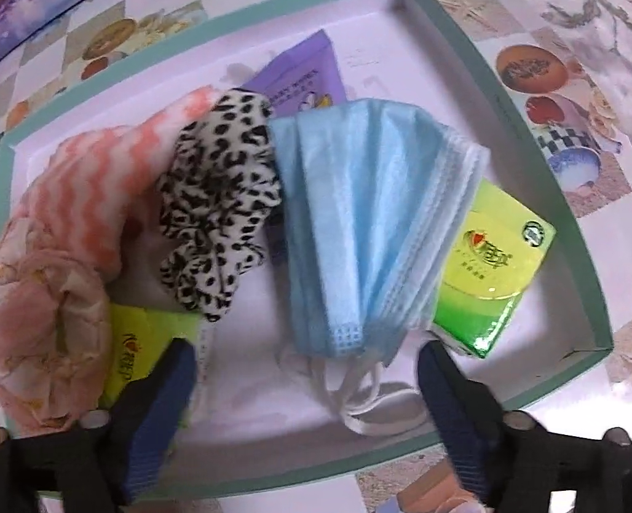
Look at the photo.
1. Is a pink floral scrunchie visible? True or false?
true
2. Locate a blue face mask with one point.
(x=370, y=204)
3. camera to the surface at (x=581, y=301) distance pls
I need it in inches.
5.4 inches
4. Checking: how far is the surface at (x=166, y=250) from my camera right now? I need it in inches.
7.1 inches
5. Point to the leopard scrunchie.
(x=219, y=204)
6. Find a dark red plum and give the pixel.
dark red plum not found
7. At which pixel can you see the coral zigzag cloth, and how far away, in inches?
(x=93, y=185), 5.2 inches
